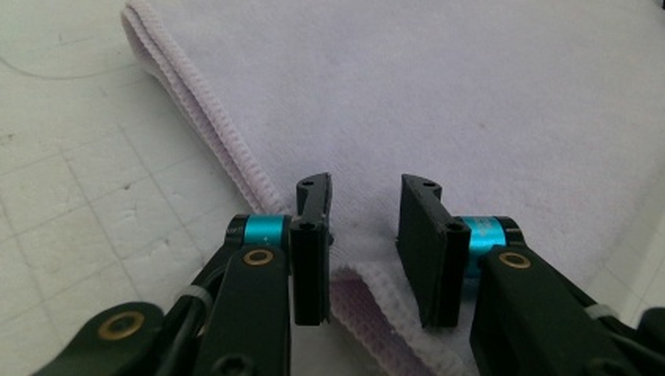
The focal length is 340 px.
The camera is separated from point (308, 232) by 70 millimeters.
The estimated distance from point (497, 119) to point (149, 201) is 152 millimeters.
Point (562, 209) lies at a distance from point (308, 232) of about 111 millimeters.
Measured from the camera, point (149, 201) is 114 millimeters away.
